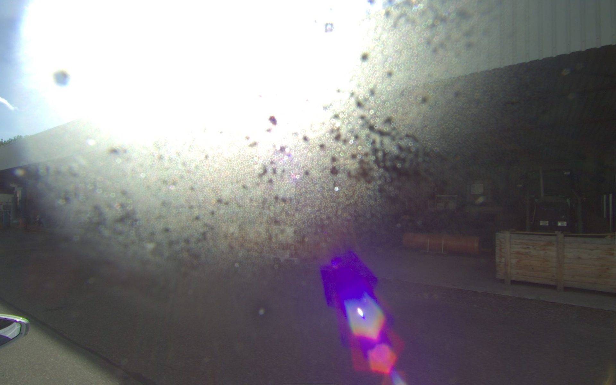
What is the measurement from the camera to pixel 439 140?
49.2ft

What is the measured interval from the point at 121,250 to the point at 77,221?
417 inches

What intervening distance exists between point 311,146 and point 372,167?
5.88 metres

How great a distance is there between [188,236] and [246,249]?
176 cm

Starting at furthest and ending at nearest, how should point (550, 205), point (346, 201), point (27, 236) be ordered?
1. point (346, 201)
2. point (27, 236)
3. point (550, 205)

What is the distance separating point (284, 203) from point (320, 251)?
2032 mm

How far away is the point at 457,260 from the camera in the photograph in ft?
30.0

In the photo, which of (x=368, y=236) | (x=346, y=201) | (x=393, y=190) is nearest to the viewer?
(x=368, y=236)

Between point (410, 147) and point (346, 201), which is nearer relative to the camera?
point (410, 147)

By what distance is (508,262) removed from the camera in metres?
6.09

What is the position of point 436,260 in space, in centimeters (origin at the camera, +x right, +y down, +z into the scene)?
(371, 173, 909)

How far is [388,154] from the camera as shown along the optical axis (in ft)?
59.2

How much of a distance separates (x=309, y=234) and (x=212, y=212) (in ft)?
10.8

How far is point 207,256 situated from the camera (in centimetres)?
903

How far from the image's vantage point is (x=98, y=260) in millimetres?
8525

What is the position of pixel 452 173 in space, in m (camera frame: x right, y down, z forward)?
(8.82, -1.48, 19.29)

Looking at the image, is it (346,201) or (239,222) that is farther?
(346,201)

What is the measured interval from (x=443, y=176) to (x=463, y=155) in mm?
2638

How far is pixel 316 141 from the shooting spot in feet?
54.7

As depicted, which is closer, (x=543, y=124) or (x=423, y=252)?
(x=423, y=252)

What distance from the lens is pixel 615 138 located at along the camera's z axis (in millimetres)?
12808

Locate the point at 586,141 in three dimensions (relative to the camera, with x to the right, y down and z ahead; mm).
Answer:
(11999, -2365, 13594)

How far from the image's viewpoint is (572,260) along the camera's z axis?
555cm
